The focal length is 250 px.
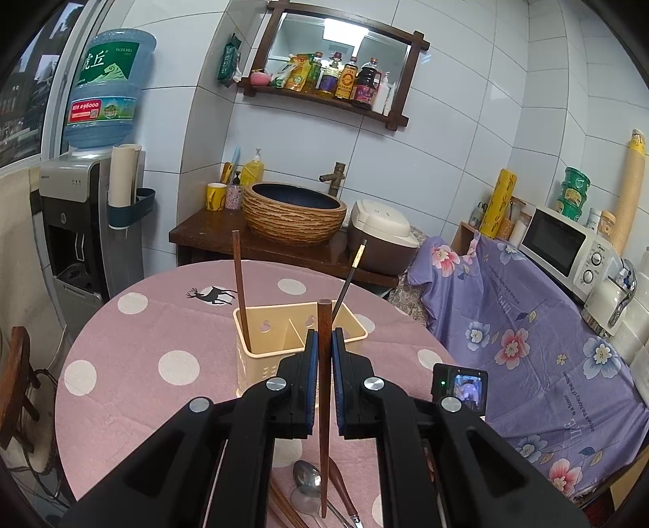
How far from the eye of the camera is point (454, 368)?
25.3 cm

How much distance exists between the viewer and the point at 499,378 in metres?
0.682

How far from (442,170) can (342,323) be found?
1.120m

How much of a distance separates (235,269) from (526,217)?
1.222m

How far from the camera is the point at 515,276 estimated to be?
0.786 m

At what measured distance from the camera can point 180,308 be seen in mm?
427

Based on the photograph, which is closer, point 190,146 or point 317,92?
point 190,146

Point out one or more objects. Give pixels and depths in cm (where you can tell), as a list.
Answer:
- brown wooden chopstick (323, 410): 12.3 cm
- rice cooker (383, 236): 71.6 cm
- cream utensil holder (280, 345)
- black chopstick (347, 282): 32.3 cm
- water dispenser (87, 228)
- metal spoon (306, 479): 21.7 cm

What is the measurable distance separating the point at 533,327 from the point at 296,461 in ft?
2.799

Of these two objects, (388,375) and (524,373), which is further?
(524,373)

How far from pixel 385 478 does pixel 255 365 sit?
19.5cm

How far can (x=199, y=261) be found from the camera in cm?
76.8

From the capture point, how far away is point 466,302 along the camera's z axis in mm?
849

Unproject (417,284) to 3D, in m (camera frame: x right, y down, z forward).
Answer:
(0.304, 0.038, 0.784)

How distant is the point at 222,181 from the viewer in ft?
3.258

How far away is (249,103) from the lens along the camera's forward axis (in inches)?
35.15

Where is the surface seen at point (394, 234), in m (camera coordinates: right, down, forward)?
(0.207, -0.112, 0.717)
